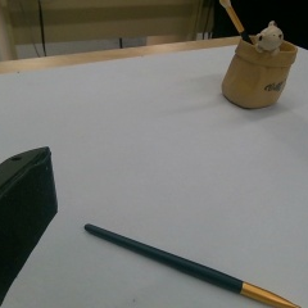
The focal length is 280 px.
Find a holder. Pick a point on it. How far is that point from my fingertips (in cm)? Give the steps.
Where the fingertips would meet: pixel (187, 158), depth ≈ 11.2 cm
Holder: pixel (258, 72), depth ≈ 34.3 cm
Forward = object depth - fingertip depth = 34.3 - 11.2 = 23.1 cm
Right of the fingertips ≈ 10.8 cm
Down from the fingertips ≈ -10.3 cm
Total distance = √(forward² + right² + down²) = √(23.1² + 10.8² + (-10.3)²) = 27.5 cm
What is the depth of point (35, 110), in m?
0.31
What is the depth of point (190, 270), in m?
0.18
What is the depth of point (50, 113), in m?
0.31
